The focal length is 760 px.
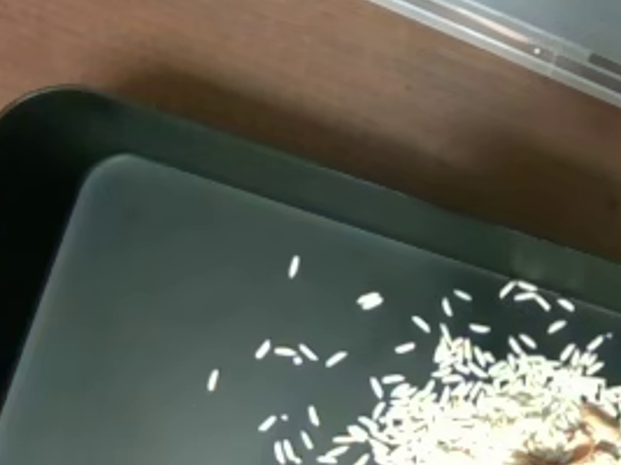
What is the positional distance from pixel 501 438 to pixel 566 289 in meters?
0.051

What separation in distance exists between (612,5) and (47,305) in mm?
193

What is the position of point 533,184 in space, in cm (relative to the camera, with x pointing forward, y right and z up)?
(24.2, 7.3, 1.6)

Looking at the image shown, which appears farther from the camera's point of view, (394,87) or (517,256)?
(394,87)

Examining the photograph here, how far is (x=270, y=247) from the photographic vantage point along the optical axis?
0.249m

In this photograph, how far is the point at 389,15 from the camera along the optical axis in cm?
25.6

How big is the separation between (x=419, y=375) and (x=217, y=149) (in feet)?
0.301

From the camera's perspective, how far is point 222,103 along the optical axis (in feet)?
0.854

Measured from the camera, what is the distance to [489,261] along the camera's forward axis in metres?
0.231

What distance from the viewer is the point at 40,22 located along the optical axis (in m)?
0.273

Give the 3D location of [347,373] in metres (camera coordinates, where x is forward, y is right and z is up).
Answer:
(0.240, 0.012, -0.045)

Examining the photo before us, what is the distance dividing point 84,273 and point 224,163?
2.33 inches

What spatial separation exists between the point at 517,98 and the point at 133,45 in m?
0.127

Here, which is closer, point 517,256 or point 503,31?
point 517,256

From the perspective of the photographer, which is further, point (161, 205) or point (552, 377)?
point (161, 205)

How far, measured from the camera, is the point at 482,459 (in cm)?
22.5

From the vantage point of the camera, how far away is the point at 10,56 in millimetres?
273

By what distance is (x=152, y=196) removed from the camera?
0.841 feet

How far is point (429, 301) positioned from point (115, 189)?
10.6cm

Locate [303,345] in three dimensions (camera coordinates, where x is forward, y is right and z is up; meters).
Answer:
(0.243, -0.001, -0.036)

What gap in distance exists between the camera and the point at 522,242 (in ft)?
0.688
